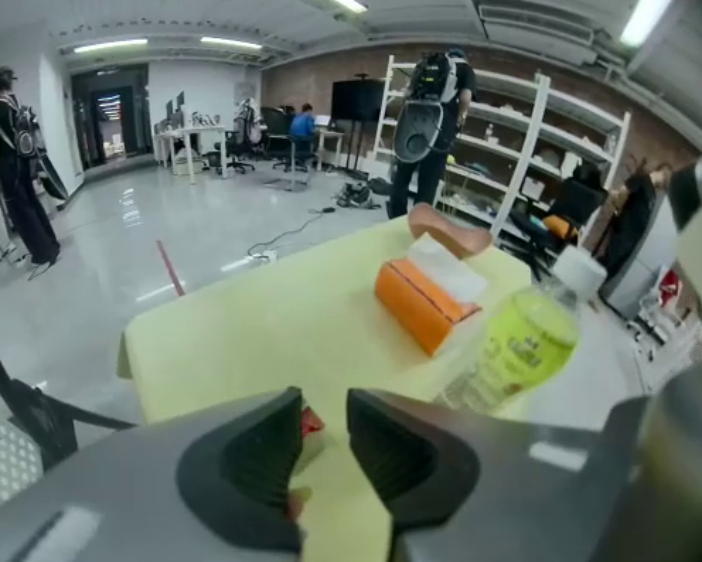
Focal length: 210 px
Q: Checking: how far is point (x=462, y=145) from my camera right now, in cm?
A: Looks like 258.3 cm.
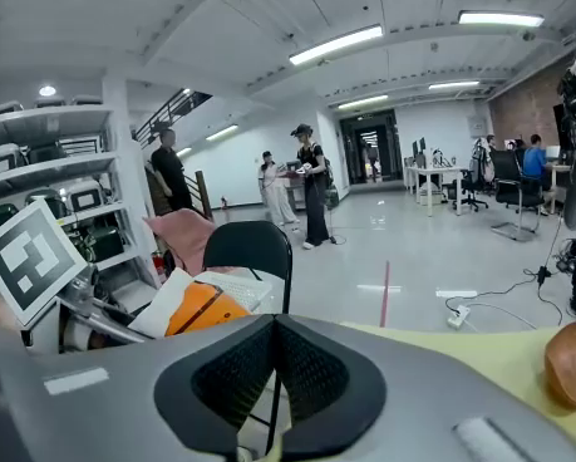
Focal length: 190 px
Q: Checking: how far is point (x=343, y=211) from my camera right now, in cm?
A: Looks like 397.9 cm.
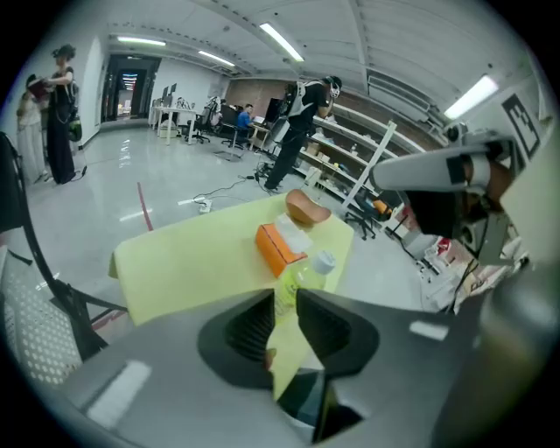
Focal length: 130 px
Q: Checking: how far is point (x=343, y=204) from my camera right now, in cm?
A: Looks like 268.9 cm.
